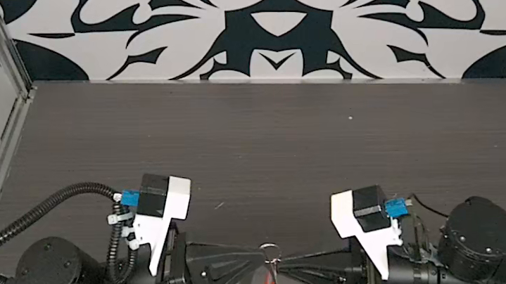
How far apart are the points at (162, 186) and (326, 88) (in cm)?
81.9
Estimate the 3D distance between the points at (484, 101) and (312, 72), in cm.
40.0
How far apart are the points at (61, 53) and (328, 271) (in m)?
0.92
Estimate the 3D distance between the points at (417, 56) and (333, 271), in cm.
83.4
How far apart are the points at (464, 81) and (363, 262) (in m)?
0.86
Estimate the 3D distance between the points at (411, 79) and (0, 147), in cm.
95.1
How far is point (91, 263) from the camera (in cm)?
48.8
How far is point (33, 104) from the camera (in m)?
1.22
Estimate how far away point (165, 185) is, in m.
0.49
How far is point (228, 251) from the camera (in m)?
0.53
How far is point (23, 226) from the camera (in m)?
0.41
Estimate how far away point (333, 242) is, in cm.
53.2
